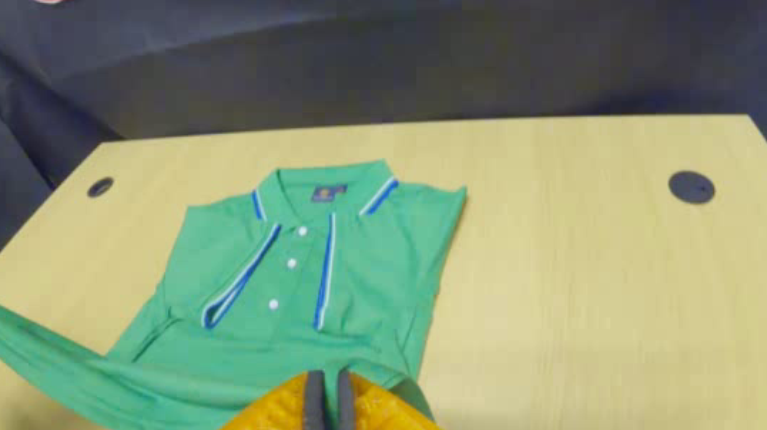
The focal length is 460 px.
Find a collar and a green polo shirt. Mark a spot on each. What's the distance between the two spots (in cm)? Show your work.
Collar: at (365, 178), depth ≈ 53.9 cm
Green polo shirt: at (297, 292), depth ≈ 42.6 cm
Offset in the image plane ≈ 14.5 cm
Depth offset = 53.9 - 42.6 = 11.3 cm
Total distance = sqrt(offset in the image plane^2 + depth offset^2) = sqrt(14.5^2 + 11.3^2) = 18.4 cm
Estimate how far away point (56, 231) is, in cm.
64.7
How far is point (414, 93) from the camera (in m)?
0.58
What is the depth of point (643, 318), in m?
0.29
